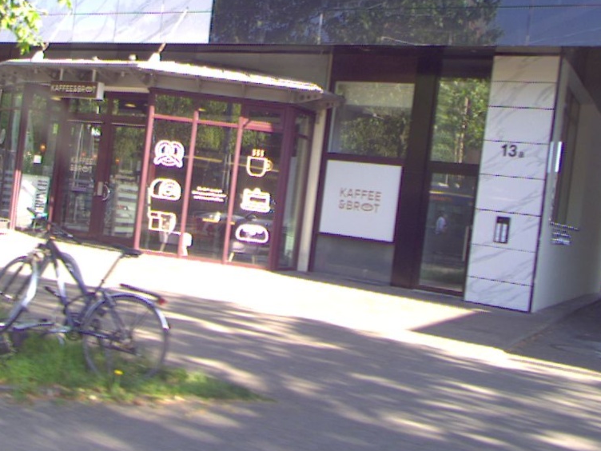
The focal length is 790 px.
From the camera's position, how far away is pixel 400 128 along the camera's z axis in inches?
746

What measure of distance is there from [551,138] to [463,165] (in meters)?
3.74

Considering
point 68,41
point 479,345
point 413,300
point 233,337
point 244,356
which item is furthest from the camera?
point 68,41

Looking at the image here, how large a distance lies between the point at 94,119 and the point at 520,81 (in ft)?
27.9

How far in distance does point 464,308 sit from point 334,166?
12.6 feet

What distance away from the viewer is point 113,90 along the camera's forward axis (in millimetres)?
15822

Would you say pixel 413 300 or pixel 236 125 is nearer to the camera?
pixel 413 300

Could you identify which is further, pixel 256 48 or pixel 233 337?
pixel 256 48

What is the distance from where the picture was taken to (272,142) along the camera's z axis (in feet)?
48.8

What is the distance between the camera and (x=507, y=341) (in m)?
10.6

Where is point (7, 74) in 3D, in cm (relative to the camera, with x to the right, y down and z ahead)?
(-623, -309, 1622)

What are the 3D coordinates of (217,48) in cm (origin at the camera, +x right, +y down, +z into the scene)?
(-177, -361, 1658)

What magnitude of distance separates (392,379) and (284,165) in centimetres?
786

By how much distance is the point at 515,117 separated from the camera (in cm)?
1390

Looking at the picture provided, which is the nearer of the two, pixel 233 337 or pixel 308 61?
pixel 233 337

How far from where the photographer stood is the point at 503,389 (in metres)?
7.66

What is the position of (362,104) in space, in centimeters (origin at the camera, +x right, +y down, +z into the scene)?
(122, -237, 1611)

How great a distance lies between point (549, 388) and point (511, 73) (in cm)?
726

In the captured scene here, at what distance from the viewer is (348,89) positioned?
53.2 feet

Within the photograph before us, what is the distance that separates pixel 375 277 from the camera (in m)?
15.4

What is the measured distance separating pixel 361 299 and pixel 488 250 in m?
2.57

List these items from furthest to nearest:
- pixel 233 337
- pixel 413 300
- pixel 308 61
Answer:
pixel 308 61 → pixel 413 300 → pixel 233 337

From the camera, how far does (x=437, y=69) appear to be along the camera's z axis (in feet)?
48.7
